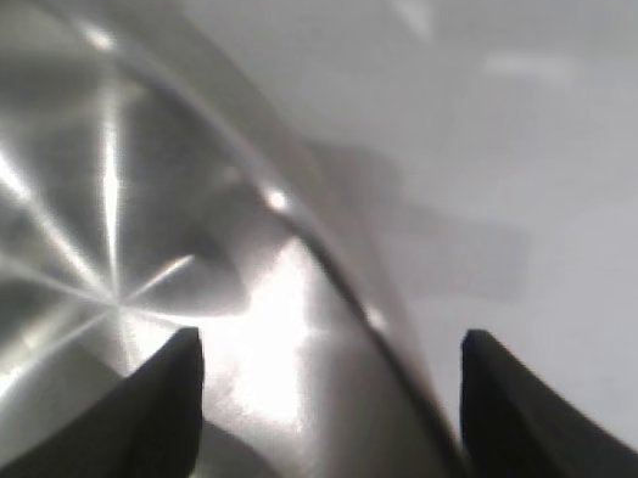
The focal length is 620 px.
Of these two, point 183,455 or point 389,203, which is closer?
point 183,455

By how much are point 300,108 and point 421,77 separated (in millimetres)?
39

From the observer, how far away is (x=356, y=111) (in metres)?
0.186

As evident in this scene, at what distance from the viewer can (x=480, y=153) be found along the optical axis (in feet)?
0.588

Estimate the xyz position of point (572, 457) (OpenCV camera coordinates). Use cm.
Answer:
(3.2, 2.7, 7.9)

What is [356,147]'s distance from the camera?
190 mm

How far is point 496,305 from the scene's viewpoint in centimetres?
19.3

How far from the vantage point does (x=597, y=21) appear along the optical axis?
0.522 feet

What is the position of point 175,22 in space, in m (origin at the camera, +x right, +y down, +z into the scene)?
(-0.045, -0.068, 0.195)

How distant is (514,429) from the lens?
0.093 metres

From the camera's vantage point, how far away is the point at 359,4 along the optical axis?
0.176 meters

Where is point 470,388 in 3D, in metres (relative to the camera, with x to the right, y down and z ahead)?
(0.028, 0.027, 0.115)

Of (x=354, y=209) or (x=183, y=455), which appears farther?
(x=354, y=209)

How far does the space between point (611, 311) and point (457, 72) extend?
0.084 metres

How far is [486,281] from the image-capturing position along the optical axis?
7.55 inches

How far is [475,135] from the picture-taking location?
0.584 ft

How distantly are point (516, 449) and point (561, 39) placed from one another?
11.5 cm

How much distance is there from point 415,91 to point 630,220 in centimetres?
7.0

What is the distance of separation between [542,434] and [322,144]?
0.125 metres

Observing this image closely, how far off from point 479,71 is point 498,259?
0.056 m
